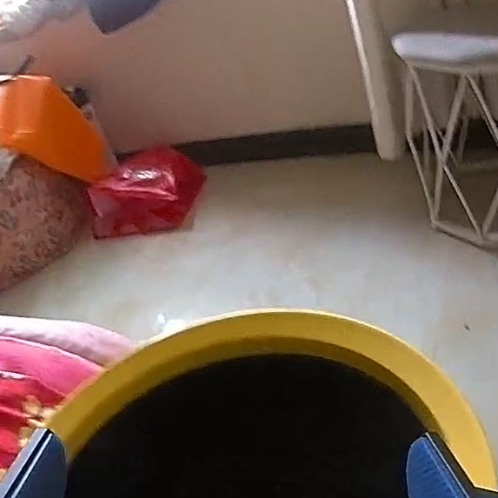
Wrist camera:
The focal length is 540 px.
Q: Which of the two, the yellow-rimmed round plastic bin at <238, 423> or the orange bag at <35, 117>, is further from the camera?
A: The orange bag
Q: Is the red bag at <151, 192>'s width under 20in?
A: Yes
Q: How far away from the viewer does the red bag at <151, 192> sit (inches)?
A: Roughly 59.4in
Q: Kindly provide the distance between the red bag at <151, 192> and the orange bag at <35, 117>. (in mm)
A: Roughly 425mm
